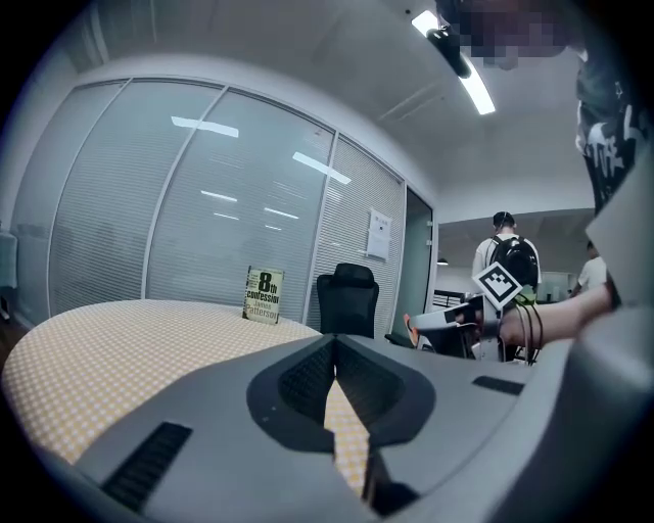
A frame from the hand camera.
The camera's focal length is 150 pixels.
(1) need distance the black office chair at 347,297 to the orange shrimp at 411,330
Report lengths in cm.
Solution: 91.1 centimetres.
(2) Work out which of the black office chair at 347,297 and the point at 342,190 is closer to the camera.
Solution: The black office chair at 347,297.
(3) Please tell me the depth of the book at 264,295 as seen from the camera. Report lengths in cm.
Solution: 65.4 centimetres.
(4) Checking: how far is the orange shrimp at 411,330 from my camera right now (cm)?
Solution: 23.6 centimetres.
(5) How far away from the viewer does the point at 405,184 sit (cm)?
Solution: 180.3 centimetres.
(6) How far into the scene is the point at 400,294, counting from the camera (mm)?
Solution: 2341 millimetres.
